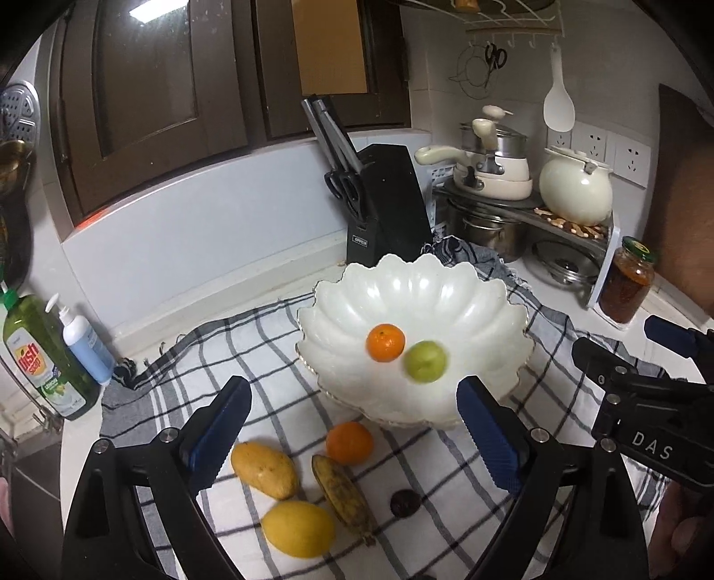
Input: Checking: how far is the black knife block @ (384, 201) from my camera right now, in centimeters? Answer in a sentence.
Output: Looking through the camera, the black knife block @ (384, 201) is about 42 centimeters away.
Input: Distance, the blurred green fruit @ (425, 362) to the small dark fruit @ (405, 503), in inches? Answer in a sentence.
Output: As the crow flies, the blurred green fruit @ (425, 362) to the small dark fruit @ (405, 503) is 6 inches.
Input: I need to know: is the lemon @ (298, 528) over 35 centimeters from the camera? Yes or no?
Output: no
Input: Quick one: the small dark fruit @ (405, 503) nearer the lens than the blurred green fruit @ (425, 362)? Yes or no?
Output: yes
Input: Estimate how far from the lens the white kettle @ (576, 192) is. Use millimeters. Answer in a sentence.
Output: Measured from the camera, the white kettle @ (576, 192) is 332 millimeters away.
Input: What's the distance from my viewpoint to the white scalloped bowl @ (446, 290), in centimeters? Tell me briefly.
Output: The depth of the white scalloped bowl @ (446, 290) is 41 centimeters.
